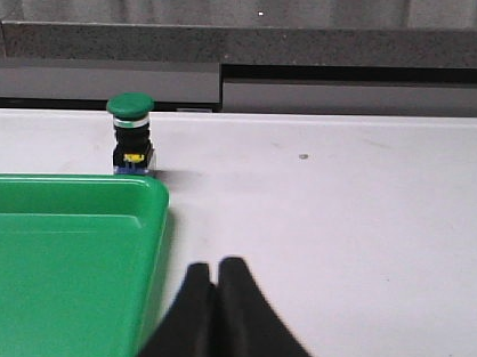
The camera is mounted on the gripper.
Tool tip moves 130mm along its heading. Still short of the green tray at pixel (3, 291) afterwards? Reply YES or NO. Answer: YES
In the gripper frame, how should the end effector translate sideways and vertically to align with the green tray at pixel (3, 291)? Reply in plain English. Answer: To line the gripper up with the green tray at pixel (3, 291) in its own frame, it should move 13.9cm left and 14.5cm down.
